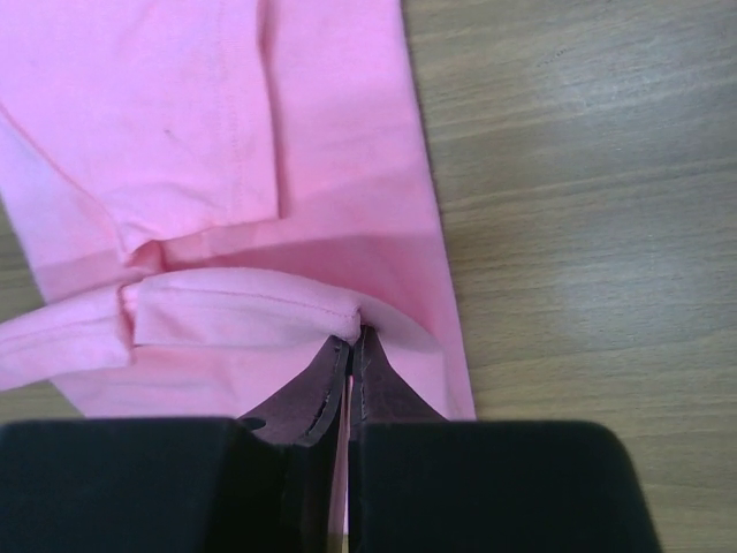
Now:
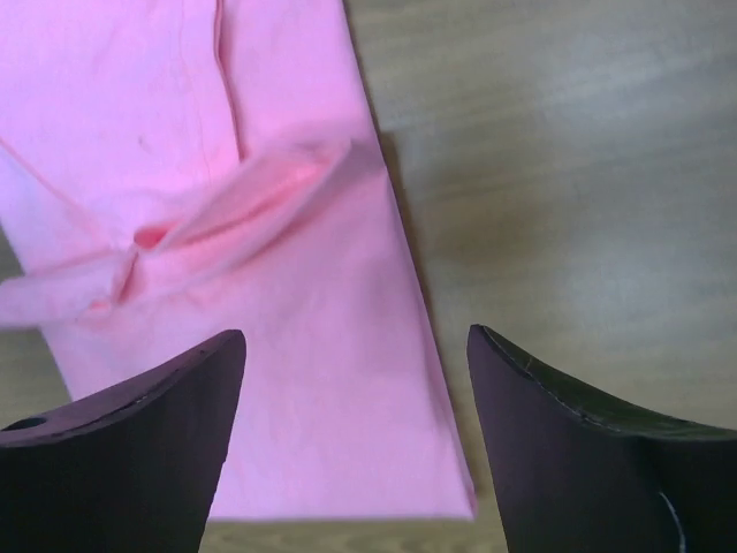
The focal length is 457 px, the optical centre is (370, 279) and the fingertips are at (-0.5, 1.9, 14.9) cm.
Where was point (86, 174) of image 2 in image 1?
[103, 162]
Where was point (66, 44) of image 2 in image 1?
[88, 18]
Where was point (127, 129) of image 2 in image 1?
[152, 118]
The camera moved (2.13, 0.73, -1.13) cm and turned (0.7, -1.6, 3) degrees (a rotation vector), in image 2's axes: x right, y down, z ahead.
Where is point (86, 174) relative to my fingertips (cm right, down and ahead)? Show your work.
In image 1: (103, 162)
Lens distortion: small
Corrected for the turn = (103, 162) rotated by (-0.7, 1.6, -3) degrees = (115, 183)
Shift in x = 115 - 86 = 29 px
Pixels from centre = 115 - 370 = -255 px
Depth = (focal length * move right - pixels from centre * move ahead) / shift = (457 * 2.13 - (-255) * (-1.13)) / 29 = (973.41 - 288.15) / 29 = 685.26 / 29 = 23.6 cm
Right of the camera ~ -14.9 cm
Down from the camera ~ -5.5 cm
From the fingertips = (right, down, depth) - fingertips = (-14.9, -5.5, 23.6) - (-0.5, 1.9, 14.9) = (-14.4, -7.4, 8.7) cm
Would the fingertips close on that exact spot? no
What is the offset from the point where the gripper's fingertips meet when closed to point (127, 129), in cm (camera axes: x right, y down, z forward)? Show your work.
In image 1: (152, 118)
Lens distortion: small
Corrected for the turn = (152, 118) rotated by (-0.7, 1.6, -3) degrees = (161, 137)
Shift in x = 161 - 127 = 34 px
Pixels from centre = 161 - 370 = -209 px
Depth = (focal length * move right - pixels from centre * move ahead) / shift = (457 * 2.13 - (-209) * (-1.13)) / 34 = (973.41 - 236.17) / 34 = 737.24 / 34 = 21.7 cm
Right of the camera ~ -11.7 cm
Down from the camera ~ -7.2 cm
From the fingertips = (right, down, depth) - fingertips = (-11.7, -7.2, 21.7) - (-0.5, 1.9, 14.9) = (-11.2, -9.1, 6.8) cm
Would the fingertips close on that exact spot? no
